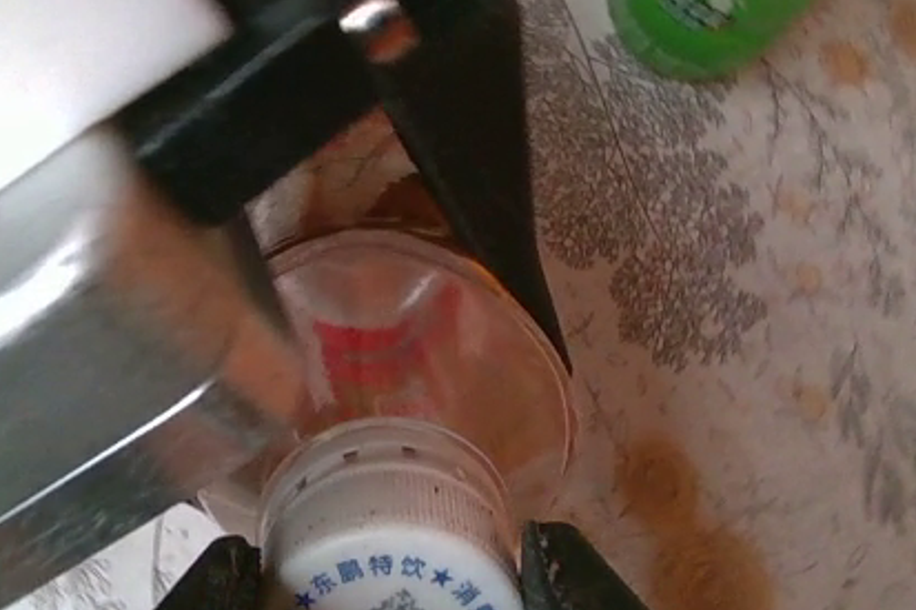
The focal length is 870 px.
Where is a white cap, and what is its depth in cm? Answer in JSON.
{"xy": [393, 608], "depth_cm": 7.3}
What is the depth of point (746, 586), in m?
0.297
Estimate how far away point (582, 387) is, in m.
0.302
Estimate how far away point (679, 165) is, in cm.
32.4
